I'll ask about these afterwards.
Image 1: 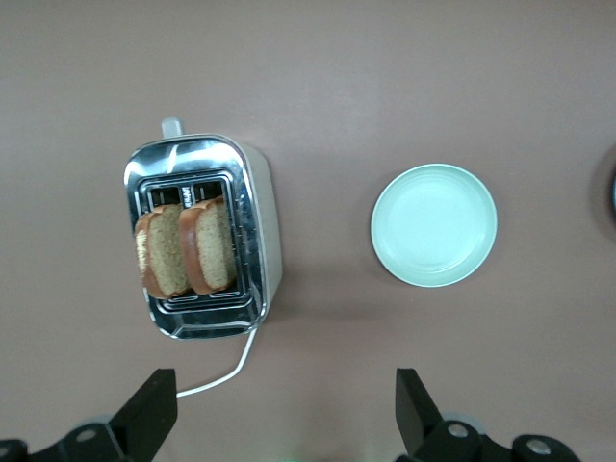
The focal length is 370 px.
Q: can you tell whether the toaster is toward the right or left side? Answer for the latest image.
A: left
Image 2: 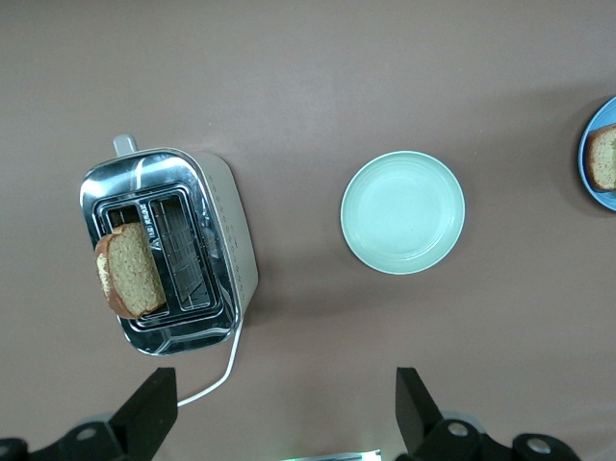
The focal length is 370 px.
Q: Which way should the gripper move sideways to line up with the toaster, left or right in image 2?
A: left
